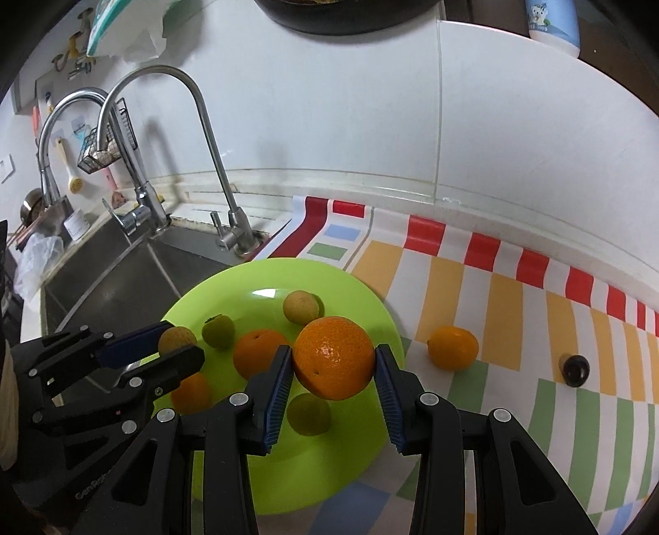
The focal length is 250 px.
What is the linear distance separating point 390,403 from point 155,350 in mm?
142

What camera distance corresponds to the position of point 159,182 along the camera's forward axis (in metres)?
0.48

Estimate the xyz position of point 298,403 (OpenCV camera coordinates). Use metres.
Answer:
(-0.021, 0.073, 0.140)

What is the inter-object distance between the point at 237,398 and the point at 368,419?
0.09 m

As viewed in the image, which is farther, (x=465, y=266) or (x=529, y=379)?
(x=465, y=266)

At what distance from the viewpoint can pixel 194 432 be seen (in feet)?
0.20

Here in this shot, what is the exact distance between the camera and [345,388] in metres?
0.10

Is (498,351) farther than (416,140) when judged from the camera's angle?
No

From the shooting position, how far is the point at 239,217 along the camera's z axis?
292 millimetres

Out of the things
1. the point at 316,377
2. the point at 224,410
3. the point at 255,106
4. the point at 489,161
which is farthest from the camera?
the point at 255,106

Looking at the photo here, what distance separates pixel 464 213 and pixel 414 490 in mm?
258

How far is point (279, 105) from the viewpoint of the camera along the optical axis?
0.837 ft

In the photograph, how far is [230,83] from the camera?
249 mm

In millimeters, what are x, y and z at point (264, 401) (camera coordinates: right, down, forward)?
(-24, 40, 78)

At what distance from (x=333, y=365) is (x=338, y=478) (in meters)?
0.08

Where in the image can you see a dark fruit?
(576, 369)

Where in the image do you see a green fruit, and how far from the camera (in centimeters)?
(309, 413), 13.6 centimeters

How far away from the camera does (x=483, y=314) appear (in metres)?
0.20

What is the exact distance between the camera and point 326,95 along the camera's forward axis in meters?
0.23

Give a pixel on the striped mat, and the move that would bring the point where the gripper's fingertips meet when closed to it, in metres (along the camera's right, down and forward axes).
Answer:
(515,296), offset (0.180, -0.023, 0.076)
